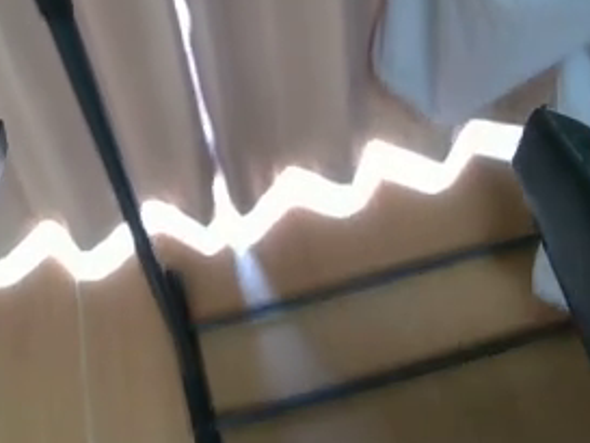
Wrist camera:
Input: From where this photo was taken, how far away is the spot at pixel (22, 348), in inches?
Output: 44.0 inches
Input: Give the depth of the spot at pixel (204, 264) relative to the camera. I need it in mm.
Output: 1192 millimeters
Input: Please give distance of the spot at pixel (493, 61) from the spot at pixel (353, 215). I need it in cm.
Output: 50.6 centimeters
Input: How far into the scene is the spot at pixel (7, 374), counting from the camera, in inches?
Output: 43.2 inches
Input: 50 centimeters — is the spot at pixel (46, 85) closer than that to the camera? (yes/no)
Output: no
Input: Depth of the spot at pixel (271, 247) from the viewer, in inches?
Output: 47.5 inches
